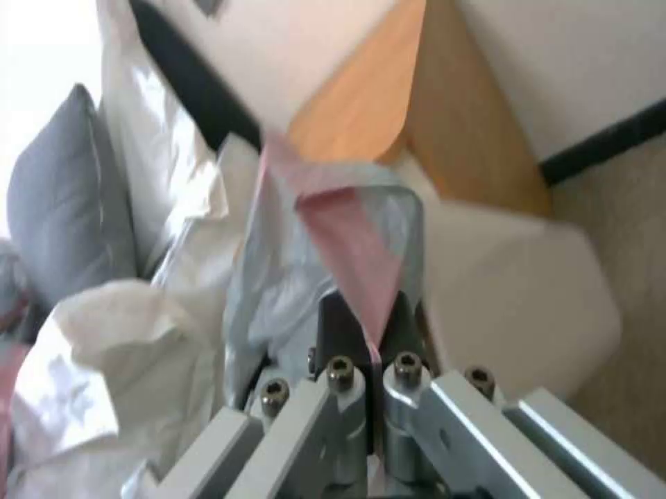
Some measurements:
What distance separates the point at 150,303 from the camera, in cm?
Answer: Estimated at 49.8 centimeters.
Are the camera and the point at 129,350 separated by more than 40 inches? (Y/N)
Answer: N
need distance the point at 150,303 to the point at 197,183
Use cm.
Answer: Roughly 26.6 centimeters in a straight line.
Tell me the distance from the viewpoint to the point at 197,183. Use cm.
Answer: The camera is 70.5 centimeters from the point at 197,183.
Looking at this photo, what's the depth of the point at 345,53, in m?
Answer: Estimated at 0.680 meters.
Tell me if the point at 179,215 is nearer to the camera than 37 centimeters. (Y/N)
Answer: N
